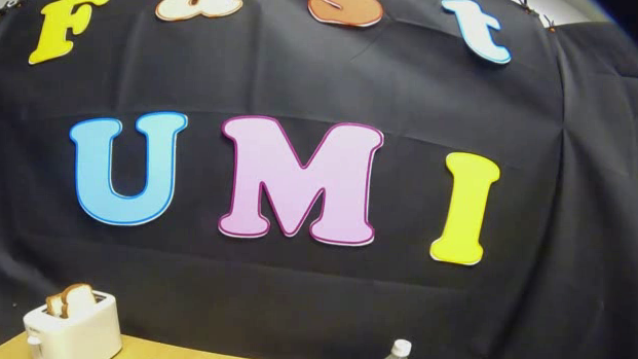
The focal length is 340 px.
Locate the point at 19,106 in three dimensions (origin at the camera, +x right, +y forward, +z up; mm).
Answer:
(-867, 724, 351)

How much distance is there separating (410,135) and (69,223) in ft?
3.003

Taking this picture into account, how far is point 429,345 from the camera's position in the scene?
2.552ft

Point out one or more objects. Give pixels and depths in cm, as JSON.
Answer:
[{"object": "white toaster", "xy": [71, 346], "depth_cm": 43.4}]

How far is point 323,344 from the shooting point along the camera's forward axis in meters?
0.754

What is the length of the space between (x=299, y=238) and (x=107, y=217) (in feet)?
1.610

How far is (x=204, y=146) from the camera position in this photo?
757 mm

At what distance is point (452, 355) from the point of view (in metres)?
0.782

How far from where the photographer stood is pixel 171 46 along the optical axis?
76.7 centimetres

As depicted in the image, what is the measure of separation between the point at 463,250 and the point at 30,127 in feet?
4.133

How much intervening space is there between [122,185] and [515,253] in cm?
105.3

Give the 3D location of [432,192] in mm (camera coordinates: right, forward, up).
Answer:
(275, 793, -22)

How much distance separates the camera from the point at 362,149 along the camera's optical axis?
0.780 meters

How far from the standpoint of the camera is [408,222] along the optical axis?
0.785m

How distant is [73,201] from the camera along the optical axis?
2.376 ft
